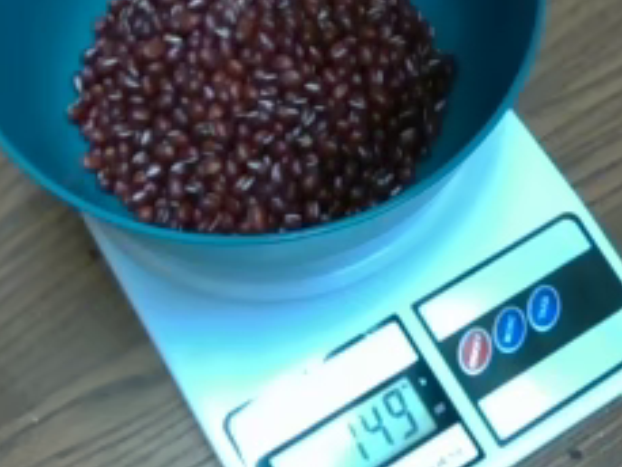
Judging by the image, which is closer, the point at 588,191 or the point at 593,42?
the point at 588,191

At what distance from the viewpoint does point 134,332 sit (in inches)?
12.65

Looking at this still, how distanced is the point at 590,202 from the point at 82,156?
0.184m

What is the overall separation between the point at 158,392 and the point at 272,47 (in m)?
0.124

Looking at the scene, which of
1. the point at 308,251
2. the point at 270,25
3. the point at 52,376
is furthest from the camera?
the point at 52,376

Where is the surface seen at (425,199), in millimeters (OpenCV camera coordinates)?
(32, -9, 243)

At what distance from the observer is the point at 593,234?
305 millimetres

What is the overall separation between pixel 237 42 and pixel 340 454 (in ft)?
0.451

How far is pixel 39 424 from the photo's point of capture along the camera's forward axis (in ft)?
1.018

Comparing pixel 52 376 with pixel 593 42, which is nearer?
pixel 52 376

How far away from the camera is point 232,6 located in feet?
0.985

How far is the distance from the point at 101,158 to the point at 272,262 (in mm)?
74

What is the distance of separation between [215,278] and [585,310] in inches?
4.94

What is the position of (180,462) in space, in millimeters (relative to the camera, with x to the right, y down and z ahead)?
(-44, 78, 302)

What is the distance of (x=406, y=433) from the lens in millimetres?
286

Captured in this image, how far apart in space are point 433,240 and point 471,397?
0.056 meters

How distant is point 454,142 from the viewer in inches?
11.08

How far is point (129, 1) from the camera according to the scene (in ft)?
1.032

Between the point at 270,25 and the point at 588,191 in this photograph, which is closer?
the point at 270,25

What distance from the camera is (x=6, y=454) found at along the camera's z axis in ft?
1.008

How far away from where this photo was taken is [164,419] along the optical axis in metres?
0.308

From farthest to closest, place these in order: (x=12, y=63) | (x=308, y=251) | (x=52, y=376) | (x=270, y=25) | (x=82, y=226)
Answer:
(x=82, y=226) → (x=52, y=376) → (x=270, y=25) → (x=12, y=63) → (x=308, y=251)

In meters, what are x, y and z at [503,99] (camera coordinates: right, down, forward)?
(0.051, -0.035, 0.230)
